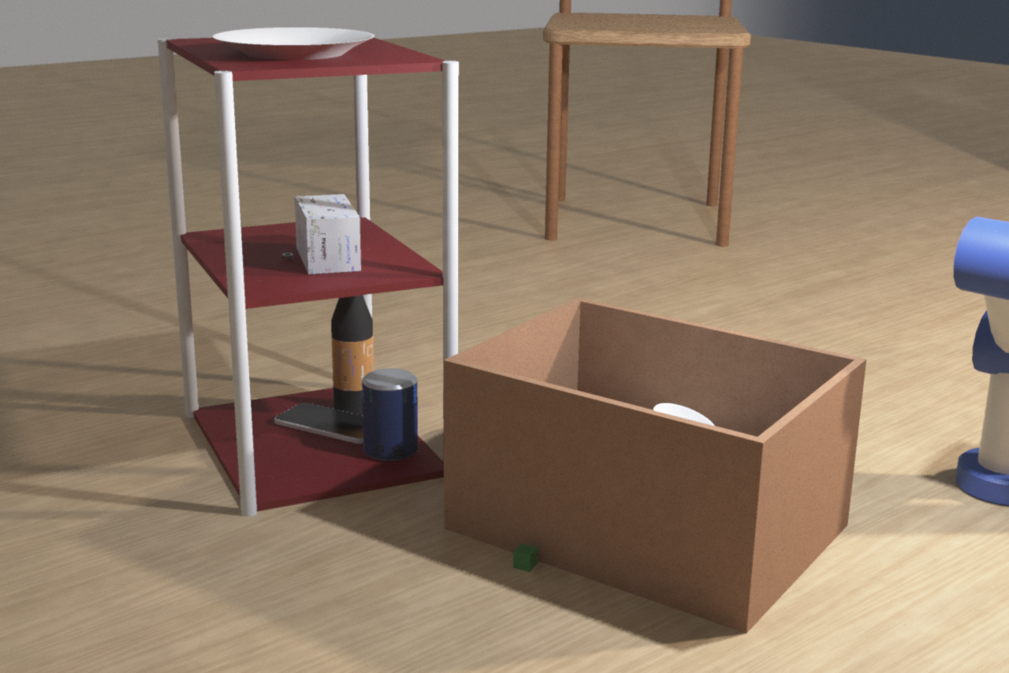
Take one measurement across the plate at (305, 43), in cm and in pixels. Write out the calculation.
Actual size: about 15.6 cm
Edge pixels: (226, 43), (359, 43)
Size in the image = 359 - 226 = 133 px
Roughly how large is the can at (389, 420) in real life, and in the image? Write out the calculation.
Actual size: about 12.5 cm
Edge pixels: (389, 368), (389, 461)
Size in the image = 461 - 368 = 93 px
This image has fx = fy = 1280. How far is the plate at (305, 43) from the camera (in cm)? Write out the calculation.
Depth = focal length * actual size / size in the image = 1280 * 15.6 / 133 = 150.1 cm
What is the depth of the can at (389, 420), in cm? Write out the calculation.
Depth = focal length * actual size / size in the image = 1280 * 12.5 / 93 = 172.0 cm
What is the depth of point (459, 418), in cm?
150.0
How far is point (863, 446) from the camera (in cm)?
181.1
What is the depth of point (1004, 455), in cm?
164.2
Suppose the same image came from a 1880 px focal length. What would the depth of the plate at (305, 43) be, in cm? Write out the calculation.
Depth = focal length * actual size / size in the image = 1880 * 15.6 / 133 = 220.5 cm
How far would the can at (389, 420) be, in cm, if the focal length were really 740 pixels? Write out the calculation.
Depth = focal length * actual size / size in the image = 740 * 12.5 / 93 = 99.5 cm
